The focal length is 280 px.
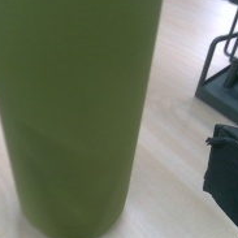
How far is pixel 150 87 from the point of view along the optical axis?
0.312m

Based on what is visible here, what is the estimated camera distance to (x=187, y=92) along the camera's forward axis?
31.1 centimetres

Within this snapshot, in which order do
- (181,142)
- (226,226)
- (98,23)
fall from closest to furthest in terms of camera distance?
(98,23)
(226,226)
(181,142)

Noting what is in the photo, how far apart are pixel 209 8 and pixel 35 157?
1.641 ft

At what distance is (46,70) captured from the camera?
0.095 m

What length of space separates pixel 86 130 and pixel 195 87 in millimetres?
230

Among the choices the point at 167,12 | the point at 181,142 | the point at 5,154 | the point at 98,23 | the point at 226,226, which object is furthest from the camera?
the point at 167,12

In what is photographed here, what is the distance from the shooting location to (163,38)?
416 mm

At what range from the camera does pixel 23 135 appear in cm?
11.7

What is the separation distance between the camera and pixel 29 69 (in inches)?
3.76

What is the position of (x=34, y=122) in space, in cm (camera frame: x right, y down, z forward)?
(-3.4, 0.2, 11.0)

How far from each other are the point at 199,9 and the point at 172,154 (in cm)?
37.4

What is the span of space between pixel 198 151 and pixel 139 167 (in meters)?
0.053

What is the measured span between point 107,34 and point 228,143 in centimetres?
5.1

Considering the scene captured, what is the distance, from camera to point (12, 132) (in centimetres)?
12.1

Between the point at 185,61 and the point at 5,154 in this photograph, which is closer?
the point at 5,154

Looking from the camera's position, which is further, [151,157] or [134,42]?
[151,157]

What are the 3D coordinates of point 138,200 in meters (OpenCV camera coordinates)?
(0.013, 0.056, 0.199)

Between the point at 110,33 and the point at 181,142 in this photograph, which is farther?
the point at 181,142

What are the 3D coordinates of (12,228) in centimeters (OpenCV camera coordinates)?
(-6.7, 6.9, 17.0)

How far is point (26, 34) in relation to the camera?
0.088 m

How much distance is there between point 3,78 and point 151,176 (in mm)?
145

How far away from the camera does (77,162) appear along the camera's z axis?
0.124m
